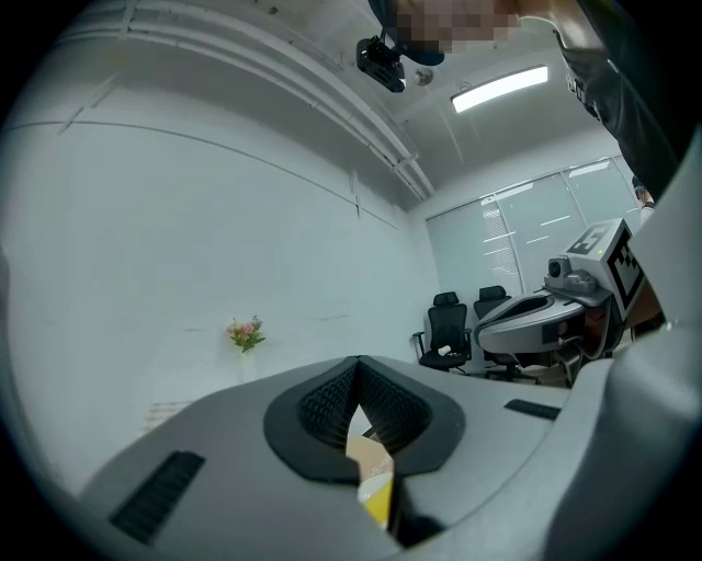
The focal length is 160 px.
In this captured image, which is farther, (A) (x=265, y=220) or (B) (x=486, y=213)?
(B) (x=486, y=213)

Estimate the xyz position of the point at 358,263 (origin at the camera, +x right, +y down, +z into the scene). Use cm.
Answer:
(5.8, -14.0, 132.2)

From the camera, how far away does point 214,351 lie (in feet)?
1.850

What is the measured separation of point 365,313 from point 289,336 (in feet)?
2.060

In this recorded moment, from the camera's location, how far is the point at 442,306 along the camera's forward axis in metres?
1.832

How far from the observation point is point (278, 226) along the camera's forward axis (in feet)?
2.939

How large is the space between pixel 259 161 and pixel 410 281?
6.045 ft

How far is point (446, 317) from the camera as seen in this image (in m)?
1.742

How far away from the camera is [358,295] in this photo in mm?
1254

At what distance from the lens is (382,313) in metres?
1.414

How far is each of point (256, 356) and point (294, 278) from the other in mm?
457

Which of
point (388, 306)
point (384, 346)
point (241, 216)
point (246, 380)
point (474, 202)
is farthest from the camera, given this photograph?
point (474, 202)

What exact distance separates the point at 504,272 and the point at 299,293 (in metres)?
2.105

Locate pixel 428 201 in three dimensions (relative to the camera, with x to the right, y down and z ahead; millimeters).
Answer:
(1088, -1127, 2086)

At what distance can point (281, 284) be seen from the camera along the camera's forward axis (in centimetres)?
85.9

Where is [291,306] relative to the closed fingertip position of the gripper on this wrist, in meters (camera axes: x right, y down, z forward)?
(-0.335, 0.086, 0.767)

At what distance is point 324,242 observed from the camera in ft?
3.677

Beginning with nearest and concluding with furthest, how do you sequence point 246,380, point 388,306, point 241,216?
1. point 246,380
2. point 241,216
3. point 388,306

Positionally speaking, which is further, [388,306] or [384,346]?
[388,306]

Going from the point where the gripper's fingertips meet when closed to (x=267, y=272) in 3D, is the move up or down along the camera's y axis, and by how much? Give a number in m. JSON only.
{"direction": "up", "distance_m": 0.098}

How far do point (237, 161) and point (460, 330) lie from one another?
2.411 meters

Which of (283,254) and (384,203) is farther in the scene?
(384,203)

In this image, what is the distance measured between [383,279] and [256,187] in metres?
1.224

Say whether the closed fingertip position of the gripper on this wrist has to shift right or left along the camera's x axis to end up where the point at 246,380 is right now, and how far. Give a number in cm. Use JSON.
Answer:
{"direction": "left", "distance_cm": 46.7}

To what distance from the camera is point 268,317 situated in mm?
776

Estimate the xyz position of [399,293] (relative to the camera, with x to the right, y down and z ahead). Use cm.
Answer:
(50.6, 12.7, 167.9)

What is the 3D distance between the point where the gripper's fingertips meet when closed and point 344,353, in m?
1.055
